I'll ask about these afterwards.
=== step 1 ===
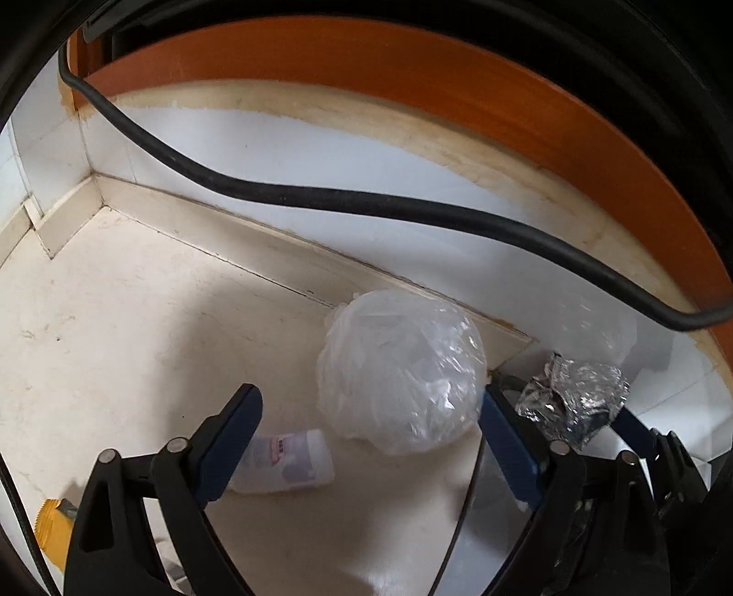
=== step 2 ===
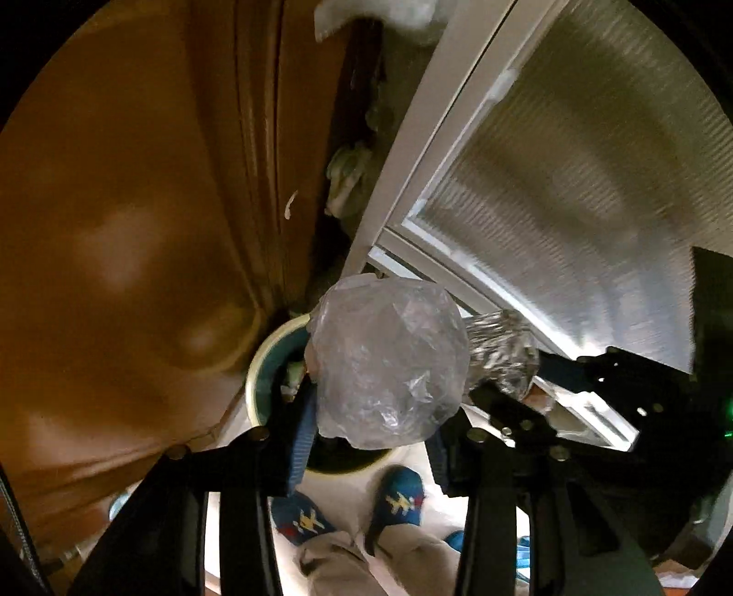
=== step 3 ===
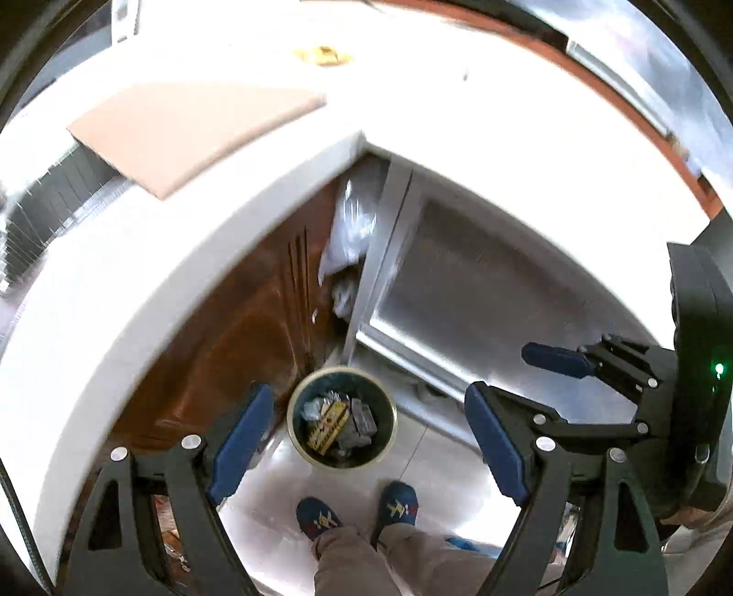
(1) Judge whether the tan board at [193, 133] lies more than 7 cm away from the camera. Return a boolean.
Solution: True
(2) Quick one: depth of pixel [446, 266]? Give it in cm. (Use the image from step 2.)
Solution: 23.1
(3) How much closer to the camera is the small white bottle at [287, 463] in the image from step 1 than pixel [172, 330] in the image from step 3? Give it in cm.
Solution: 2.4
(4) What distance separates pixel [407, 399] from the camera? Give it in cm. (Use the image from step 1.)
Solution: 7.7
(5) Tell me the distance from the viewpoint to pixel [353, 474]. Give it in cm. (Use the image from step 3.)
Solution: 70.5
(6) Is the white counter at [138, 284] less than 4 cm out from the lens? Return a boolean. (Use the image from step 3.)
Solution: False
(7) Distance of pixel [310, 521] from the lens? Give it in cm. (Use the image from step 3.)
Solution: 57.1
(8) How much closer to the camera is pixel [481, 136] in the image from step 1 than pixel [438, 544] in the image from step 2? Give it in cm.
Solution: 29.3
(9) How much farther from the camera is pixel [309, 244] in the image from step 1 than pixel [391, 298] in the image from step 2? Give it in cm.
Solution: 4.5
